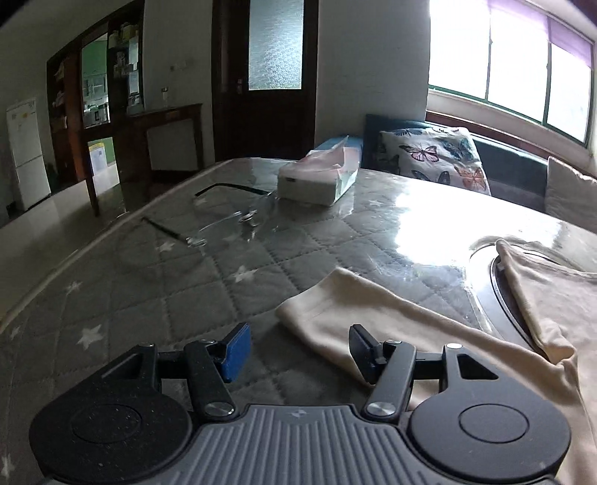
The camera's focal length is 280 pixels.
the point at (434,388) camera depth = 14.4 centimetres
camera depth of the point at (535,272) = 25.5 centimetres
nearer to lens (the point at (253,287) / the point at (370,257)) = the point at (253,287)
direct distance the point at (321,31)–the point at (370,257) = 192.8 centimetres
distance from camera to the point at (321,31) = 140.2 centimetres
